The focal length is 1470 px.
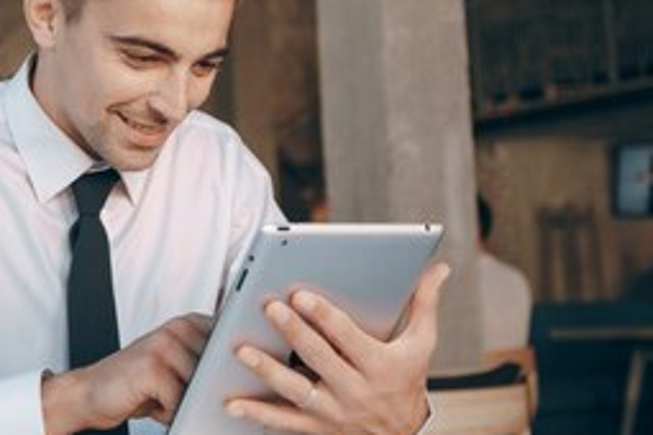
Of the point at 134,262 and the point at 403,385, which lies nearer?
the point at 403,385

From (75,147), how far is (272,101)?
13322mm

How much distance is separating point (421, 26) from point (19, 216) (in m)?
3.47

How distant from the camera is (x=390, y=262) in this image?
1.44 meters

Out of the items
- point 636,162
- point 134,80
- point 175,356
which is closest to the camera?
point 175,356

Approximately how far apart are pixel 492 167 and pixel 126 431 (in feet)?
47.6

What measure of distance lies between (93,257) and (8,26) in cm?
1232

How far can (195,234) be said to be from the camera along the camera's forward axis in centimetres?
198

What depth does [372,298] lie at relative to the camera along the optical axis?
4.80 ft

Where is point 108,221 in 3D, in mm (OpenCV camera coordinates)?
(-284, 6, 1904)

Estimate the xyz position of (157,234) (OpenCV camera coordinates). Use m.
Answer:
(-0.22, 0.02, 1.94)

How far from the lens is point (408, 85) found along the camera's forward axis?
16.7 feet

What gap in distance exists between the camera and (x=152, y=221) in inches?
76.3

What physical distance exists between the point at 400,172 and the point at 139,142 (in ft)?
11.0

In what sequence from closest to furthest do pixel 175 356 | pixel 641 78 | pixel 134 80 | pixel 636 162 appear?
pixel 175 356 → pixel 134 80 → pixel 641 78 → pixel 636 162

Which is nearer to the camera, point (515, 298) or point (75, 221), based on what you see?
point (75, 221)

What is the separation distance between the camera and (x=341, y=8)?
5.23 metres

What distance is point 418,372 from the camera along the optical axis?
1498 mm

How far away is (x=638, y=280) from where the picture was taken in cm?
1541

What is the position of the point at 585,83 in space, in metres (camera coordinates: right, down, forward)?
(2.40, -1.26, 14.01)

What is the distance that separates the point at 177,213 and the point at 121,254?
100 mm

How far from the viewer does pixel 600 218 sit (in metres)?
16.5

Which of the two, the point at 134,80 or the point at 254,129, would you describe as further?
the point at 254,129
